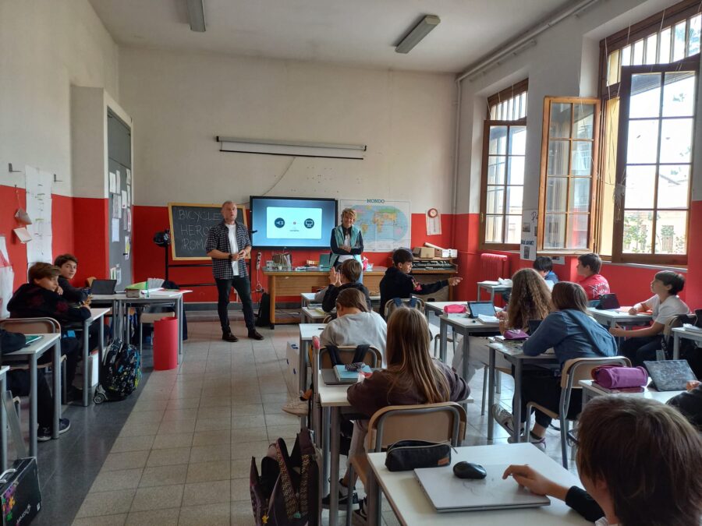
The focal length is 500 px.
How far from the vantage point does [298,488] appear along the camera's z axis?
6.34 feet

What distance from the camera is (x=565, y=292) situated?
9.55ft

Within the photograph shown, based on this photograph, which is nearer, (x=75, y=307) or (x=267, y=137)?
(x=75, y=307)

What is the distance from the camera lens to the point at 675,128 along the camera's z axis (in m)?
4.68

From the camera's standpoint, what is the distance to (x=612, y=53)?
18.4 ft

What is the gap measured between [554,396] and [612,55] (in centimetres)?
455

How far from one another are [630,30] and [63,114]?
19.8ft

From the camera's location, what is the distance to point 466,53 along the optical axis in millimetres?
7484

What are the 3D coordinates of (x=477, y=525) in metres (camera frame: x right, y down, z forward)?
(0.29, 0.61, 1.15)

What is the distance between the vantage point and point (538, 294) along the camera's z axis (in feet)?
10.9

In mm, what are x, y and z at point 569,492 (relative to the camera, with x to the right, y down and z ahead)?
(542, 570, 1235)

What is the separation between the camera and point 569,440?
291 centimetres

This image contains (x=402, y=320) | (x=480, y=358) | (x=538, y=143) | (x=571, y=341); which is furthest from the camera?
(x=538, y=143)

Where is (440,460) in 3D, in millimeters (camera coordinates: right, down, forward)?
(251, 557, 1398)

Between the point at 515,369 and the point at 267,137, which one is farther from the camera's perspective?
the point at 267,137

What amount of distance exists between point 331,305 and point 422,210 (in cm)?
480

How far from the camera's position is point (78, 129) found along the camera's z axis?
5.45 meters

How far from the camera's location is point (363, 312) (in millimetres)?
2971

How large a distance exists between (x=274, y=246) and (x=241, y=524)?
5.80 meters

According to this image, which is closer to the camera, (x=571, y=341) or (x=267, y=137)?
(x=571, y=341)

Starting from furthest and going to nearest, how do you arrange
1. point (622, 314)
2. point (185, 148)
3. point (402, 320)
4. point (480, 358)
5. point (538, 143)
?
1. point (185, 148)
2. point (538, 143)
3. point (622, 314)
4. point (480, 358)
5. point (402, 320)

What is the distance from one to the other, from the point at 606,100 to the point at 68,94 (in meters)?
5.92

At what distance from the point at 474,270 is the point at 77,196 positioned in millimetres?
5725
